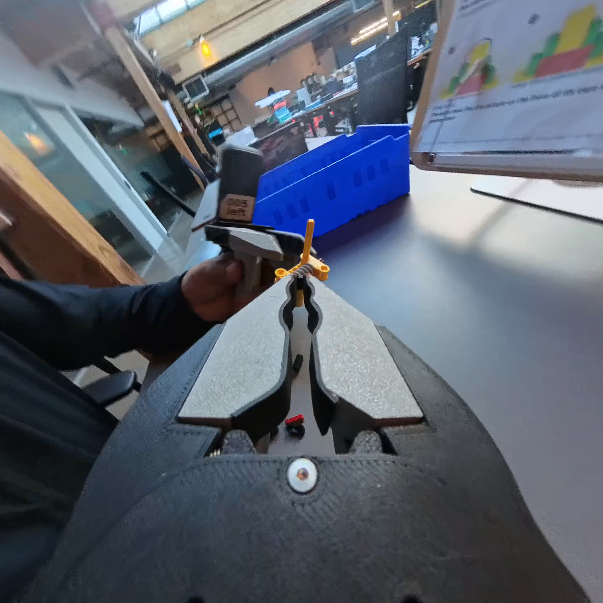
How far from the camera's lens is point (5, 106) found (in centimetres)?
294.2

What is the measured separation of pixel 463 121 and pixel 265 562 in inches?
15.57

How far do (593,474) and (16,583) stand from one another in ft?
1.33

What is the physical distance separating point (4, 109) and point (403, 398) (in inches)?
198.14

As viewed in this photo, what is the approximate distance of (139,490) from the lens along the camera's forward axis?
0.05 metres

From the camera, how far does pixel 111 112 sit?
4.74 m

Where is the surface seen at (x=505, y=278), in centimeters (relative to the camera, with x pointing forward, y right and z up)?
(23.3, 18.8, 2.1)

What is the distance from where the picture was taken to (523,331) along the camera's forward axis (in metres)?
0.19

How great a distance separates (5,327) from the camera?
11.94 inches

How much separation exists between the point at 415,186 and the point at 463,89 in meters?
0.18

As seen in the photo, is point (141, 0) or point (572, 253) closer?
point (572, 253)

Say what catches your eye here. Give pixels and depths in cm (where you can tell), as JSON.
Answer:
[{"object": "blue bin", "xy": [333, 182], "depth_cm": 39.8}, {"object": "assembly", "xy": [303, 269]}, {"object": "stand", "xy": [522, 81], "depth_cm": 23.5}]

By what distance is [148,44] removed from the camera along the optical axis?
483.9 centimetres

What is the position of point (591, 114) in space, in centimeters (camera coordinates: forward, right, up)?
(19.4, 22.2, 14.4)

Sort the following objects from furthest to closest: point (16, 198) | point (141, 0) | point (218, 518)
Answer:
point (141, 0)
point (16, 198)
point (218, 518)

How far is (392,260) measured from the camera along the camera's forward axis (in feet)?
1.05

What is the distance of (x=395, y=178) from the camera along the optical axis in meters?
0.42

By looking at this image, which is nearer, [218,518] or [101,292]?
[218,518]
